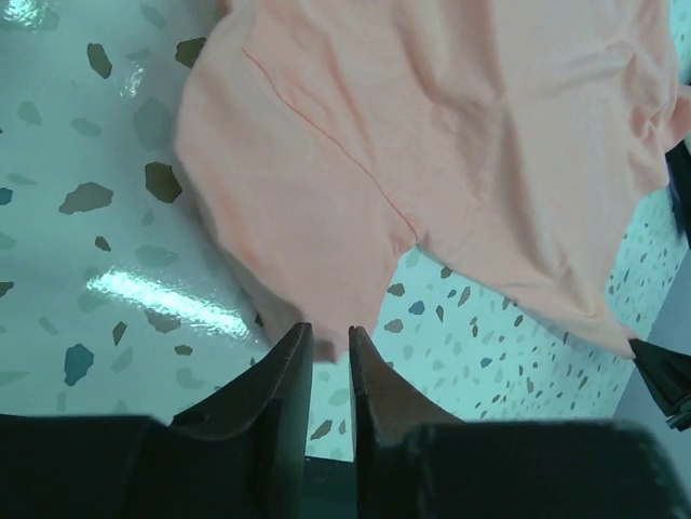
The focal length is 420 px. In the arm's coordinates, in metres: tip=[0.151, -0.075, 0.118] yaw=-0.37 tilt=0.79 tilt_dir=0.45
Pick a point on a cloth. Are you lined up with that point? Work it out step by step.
Cloth: at (492, 134)
Where the gripper would land if lowered straight down: (223, 259)
Gap right in the picture ≈ 0.226 m
Gap up in the picture ≈ 0.067 m
Picture right, in the arm's axes = (cos(yaw), sin(yaw)) = (cos(-0.37), sin(-0.37)) = (0.932, -0.362)
Picture up, in the arm's axes = (-sin(yaw), cos(yaw)) = (0.362, 0.932)
Move = gap right * picture right + gap up * picture up = 0.226 * (0.932, -0.362) + 0.067 * (0.362, 0.932) = (0.235, -0.019) m
Target = tip + move = (0.151, -0.075) + (0.235, -0.019) = (0.386, -0.094) m
Distance to move = sqrt(0.235^2 + (-0.019)^2) = 0.236 m
Lined up (within 0.02 m)? 0.236 >= 0.02, so no
